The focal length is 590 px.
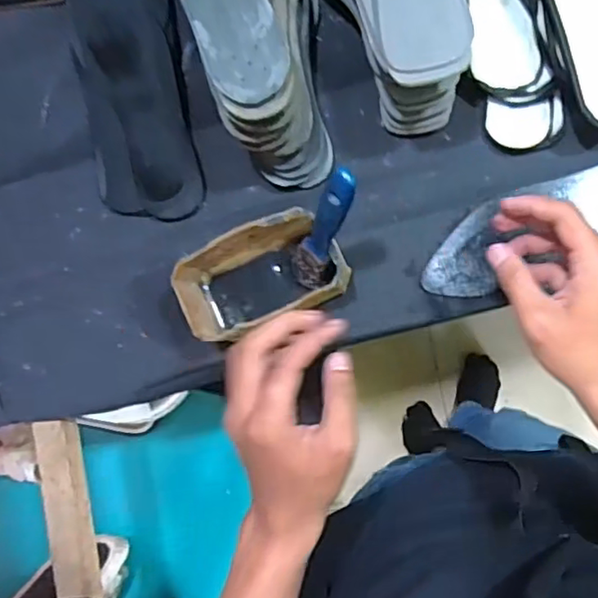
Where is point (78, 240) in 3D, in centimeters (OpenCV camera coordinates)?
(-18.9, -5.1, 58.0)

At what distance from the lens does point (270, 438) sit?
37.3cm

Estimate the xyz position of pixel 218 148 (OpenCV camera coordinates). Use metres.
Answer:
(-0.065, -0.132, 0.552)

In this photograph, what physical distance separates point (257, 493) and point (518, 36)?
1.357 ft

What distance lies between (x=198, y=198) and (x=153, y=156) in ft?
0.178

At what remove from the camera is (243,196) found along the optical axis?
0.552 metres

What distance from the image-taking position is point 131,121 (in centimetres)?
56.6

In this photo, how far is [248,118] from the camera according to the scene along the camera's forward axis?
43.1 centimetres

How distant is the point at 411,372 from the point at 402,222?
2.905ft

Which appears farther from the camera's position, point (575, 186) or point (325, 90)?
point (325, 90)

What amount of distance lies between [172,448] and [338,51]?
553mm

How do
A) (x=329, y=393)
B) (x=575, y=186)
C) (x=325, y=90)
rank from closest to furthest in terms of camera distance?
(x=329, y=393), (x=575, y=186), (x=325, y=90)

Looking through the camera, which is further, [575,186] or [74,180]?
[74,180]

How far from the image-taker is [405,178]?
20.39 inches

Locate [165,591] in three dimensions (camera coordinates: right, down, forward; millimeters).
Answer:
(-171, 392, 822)

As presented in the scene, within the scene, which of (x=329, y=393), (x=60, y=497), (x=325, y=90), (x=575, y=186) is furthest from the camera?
(x=60, y=497)

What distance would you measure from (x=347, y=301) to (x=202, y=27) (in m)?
0.233

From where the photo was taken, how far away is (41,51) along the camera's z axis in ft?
1.968

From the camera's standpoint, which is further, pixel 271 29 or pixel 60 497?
pixel 60 497

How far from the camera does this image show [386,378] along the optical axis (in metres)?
1.367

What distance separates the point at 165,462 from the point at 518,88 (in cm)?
64.5

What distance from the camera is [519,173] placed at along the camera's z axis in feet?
1.632

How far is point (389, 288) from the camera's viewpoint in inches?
20.34
